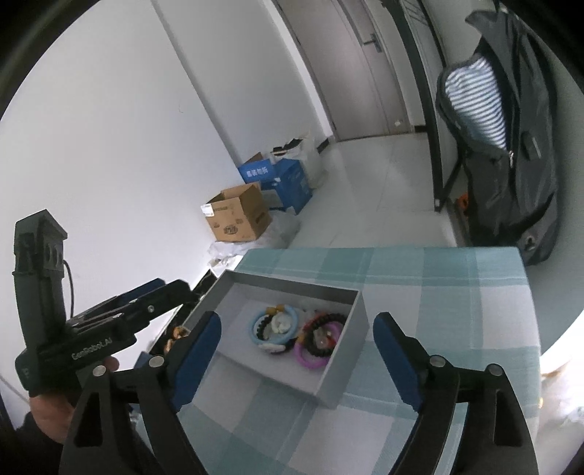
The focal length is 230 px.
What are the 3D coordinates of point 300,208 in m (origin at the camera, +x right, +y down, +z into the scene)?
(0.017, -0.273, 1.354)

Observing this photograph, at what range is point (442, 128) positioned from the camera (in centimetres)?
69.4

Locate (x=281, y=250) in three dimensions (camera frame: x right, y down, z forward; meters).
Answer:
(-0.027, -0.004, 0.379)

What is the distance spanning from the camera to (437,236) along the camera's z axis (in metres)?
0.80

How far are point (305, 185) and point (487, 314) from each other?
1.32m

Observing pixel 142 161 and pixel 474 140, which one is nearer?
pixel 474 140

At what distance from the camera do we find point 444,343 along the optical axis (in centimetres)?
16.8

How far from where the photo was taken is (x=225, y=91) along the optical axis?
3.619 feet

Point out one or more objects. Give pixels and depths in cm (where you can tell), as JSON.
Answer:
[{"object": "pink ring", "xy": [311, 364]}, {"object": "blue checked cloth", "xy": [438, 292], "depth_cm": 21.1}, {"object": "dark jacket", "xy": [511, 145]}, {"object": "light blue ring", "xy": [255, 327]}, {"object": "shallow grey box", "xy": [292, 287], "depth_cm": 23.4}, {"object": "black bead bracelet", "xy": [323, 322]}]

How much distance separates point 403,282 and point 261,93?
5.635ft

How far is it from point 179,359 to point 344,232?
1024 millimetres

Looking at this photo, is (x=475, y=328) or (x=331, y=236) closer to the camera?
(x=475, y=328)

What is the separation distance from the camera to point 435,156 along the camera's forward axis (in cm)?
71.1

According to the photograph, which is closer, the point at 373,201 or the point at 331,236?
the point at 331,236

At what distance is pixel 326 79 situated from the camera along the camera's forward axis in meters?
1.78

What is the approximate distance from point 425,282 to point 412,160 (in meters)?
1.50

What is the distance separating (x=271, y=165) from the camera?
3.757 feet

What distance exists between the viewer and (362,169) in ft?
4.92
